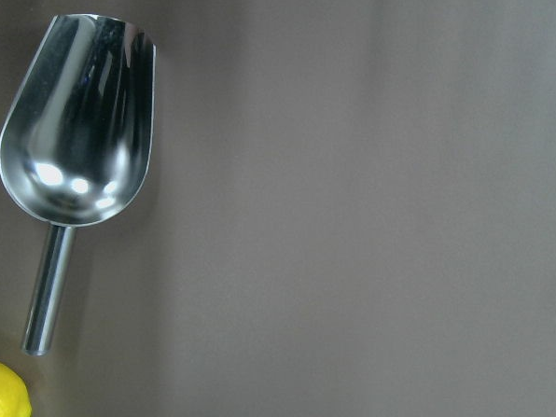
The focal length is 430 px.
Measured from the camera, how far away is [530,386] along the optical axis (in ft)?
1.29

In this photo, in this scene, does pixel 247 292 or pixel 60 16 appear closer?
pixel 60 16

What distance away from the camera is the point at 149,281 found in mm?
352

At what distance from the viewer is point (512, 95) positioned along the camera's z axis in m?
0.34

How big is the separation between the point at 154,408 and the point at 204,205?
18.7 centimetres

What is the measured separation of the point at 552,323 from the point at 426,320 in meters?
0.12

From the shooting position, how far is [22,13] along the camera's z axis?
0.30 m

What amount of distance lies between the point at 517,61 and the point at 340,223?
0.18 metres

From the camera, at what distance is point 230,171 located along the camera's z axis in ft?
1.10

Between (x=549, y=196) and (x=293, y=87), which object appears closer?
(x=293, y=87)

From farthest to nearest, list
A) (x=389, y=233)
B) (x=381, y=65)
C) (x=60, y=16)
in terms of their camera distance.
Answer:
(x=389, y=233) → (x=381, y=65) → (x=60, y=16)

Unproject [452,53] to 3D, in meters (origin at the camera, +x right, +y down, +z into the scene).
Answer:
(0.133, -0.118, 0.327)

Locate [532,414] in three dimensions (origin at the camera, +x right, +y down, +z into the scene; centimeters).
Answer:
(23.7, 19.3, 40.0)

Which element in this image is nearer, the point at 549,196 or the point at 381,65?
the point at 381,65

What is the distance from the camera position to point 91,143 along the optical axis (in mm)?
302

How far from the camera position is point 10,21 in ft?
1.00

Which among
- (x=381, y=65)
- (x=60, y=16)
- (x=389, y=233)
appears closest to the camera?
(x=60, y=16)

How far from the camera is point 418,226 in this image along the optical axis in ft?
1.16

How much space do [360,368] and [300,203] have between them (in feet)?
0.52

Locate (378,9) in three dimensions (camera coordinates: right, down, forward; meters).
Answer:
(0.074, -0.147, 0.317)

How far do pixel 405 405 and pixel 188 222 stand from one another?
0.25 m

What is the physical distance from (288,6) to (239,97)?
75mm

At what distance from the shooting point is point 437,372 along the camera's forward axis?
1.263 ft
